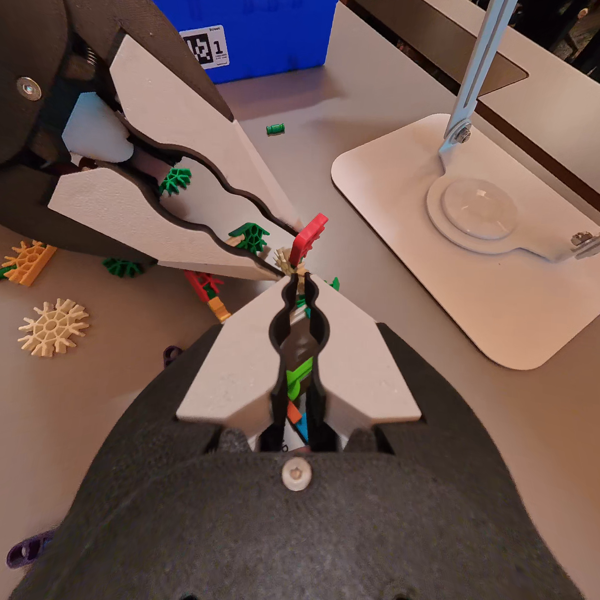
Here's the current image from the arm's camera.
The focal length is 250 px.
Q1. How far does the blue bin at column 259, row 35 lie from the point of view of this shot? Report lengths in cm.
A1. 24.4 centimetres

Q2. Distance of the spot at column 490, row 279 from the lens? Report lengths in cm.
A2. 19.2 centimetres

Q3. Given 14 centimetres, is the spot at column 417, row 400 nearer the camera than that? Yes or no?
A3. Yes

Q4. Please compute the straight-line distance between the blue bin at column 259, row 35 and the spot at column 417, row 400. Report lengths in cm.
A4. 34.1 centimetres

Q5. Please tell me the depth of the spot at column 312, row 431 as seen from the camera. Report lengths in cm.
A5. 15.0 centimetres

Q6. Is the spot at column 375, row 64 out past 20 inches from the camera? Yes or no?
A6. No

